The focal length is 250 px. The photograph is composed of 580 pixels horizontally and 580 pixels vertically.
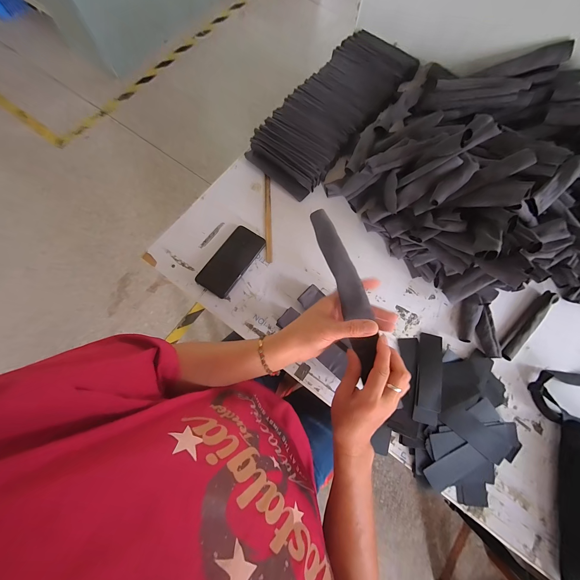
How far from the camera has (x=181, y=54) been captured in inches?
72.13

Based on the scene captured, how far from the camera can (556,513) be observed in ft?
1.514

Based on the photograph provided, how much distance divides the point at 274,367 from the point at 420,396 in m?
0.329

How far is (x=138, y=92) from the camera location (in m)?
1.706

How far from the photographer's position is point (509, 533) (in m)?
0.456

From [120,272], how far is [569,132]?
186.5 cm

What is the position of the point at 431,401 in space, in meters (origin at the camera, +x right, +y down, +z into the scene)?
(0.275, 0.218, 0.486)

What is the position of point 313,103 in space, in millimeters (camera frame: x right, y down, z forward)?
(57, -457, 611)

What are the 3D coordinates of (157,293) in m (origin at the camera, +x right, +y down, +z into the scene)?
(-0.711, 0.017, 1.340)

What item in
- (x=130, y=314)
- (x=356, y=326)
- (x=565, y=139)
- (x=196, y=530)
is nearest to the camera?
(x=196, y=530)

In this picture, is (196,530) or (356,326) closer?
(196,530)

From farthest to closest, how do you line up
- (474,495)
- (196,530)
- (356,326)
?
(474,495)
(356,326)
(196,530)

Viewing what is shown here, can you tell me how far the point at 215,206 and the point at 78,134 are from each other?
167.5cm

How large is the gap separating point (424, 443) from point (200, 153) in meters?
2.059

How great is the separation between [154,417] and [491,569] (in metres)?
1.642

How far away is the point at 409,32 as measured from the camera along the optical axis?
0.657 m

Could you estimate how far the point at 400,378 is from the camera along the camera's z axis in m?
0.308

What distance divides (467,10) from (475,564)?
190.8 centimetres

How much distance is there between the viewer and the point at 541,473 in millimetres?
485

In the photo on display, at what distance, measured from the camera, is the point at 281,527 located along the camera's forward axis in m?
0.242

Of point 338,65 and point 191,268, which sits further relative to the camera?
point 338,65

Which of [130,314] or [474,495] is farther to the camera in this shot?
[130,314]

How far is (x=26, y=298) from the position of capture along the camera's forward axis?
1.348 m
